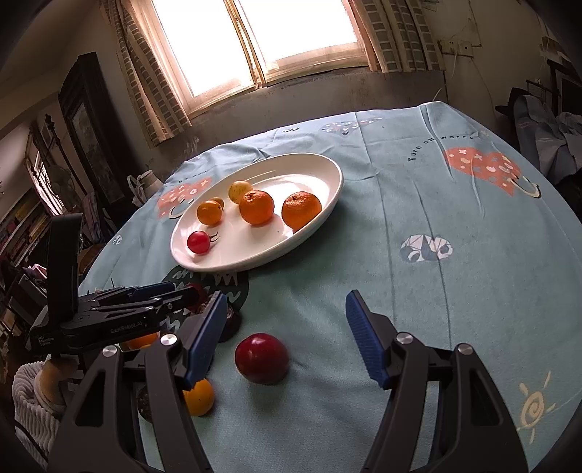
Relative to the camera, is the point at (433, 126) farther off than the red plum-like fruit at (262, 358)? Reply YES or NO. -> YES
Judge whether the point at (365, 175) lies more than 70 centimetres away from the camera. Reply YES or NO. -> NO
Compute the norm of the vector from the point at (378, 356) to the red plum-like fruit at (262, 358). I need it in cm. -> 9.0
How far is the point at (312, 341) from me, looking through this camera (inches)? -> 6.1
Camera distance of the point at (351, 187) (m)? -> 0.286
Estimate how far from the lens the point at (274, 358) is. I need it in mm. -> 135
